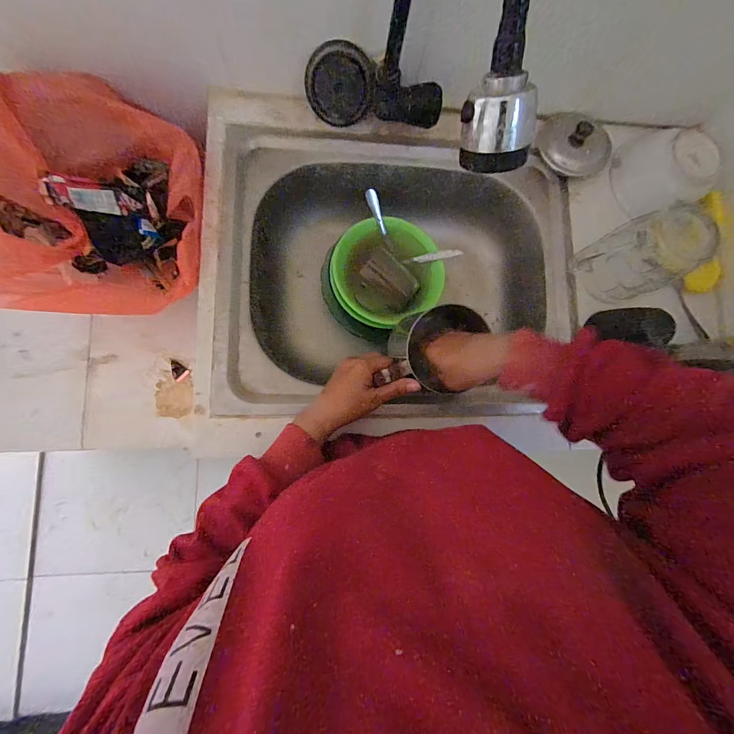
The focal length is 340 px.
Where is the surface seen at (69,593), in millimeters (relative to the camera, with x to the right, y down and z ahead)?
(-973, 740, 1100)

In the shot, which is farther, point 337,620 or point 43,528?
point 43,528

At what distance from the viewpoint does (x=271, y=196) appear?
47.9cm

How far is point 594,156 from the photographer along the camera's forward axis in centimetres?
49.9

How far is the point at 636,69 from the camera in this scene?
0.485 m

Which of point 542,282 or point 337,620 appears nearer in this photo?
point 337,620

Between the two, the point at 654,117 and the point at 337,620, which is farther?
the point at 654,117

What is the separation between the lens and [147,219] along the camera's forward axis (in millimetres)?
455

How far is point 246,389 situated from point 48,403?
0.400 meters

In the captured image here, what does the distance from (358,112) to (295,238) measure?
0.192 m

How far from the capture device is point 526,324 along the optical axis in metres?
0.533

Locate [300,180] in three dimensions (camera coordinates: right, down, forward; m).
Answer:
(-0.097, -0.272, 0.495)

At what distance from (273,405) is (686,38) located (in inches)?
27.58

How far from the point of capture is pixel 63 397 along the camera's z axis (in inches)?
22.54

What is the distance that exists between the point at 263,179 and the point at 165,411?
1.269 ft

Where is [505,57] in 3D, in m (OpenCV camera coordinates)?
(0.086, -0.192, 0.212)

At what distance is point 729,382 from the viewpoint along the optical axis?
0.245 metres

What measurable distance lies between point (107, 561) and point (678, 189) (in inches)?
68.32

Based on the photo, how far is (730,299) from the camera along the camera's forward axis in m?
0.503

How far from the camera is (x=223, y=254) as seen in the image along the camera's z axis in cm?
44.6

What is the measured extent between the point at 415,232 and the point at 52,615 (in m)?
1.570

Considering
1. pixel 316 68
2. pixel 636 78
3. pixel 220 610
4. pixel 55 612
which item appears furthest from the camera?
pixel 55 612

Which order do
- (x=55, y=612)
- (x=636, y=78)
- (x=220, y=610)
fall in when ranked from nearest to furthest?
1. (x=220, y=610)
2. (x=636, y=78)
3. (x=55, y=612)
